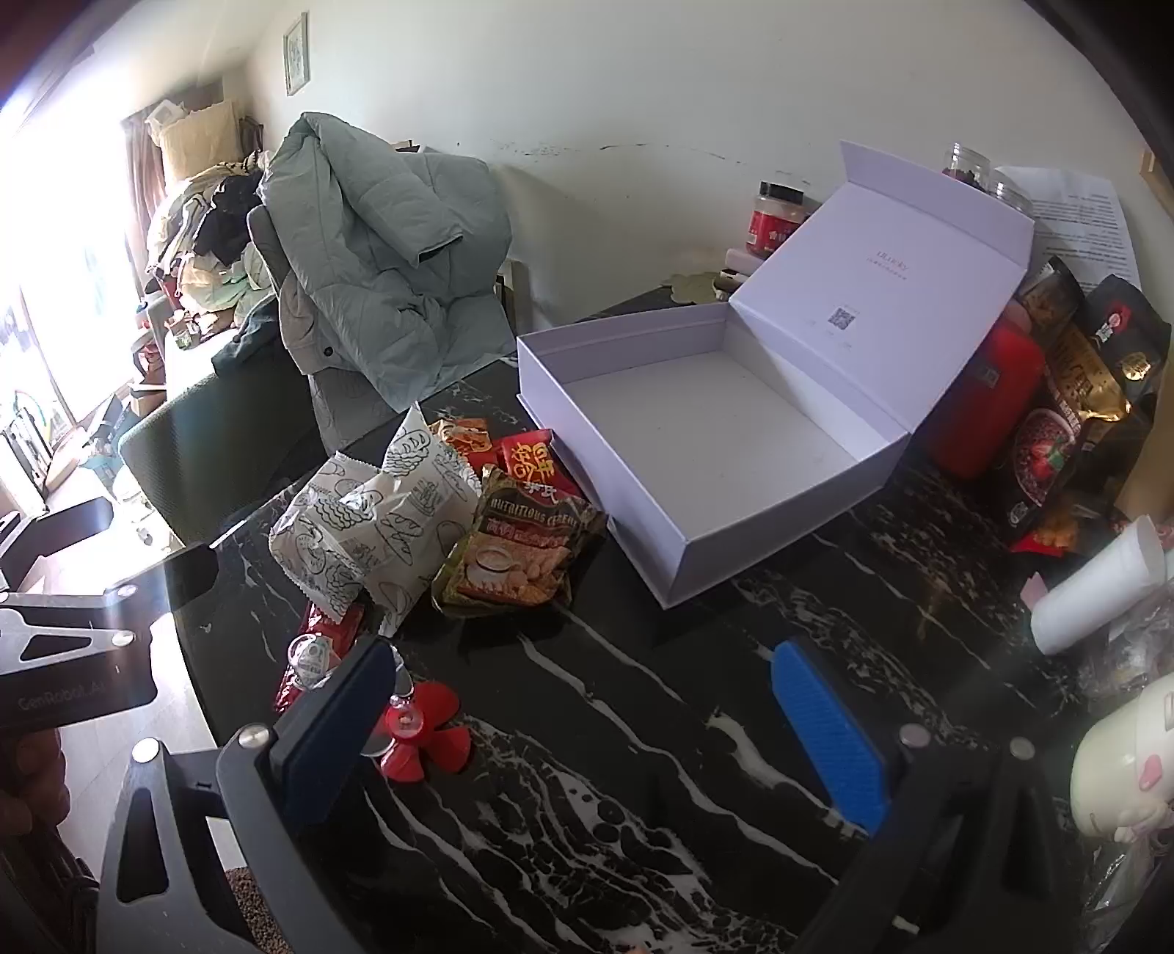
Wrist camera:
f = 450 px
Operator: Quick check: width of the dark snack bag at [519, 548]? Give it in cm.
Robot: Around 5.6 cm, I'd say.
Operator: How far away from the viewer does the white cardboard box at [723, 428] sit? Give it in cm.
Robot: I'd estimate 34.7 cm.
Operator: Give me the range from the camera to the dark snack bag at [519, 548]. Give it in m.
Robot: Approximately 0.233 m.
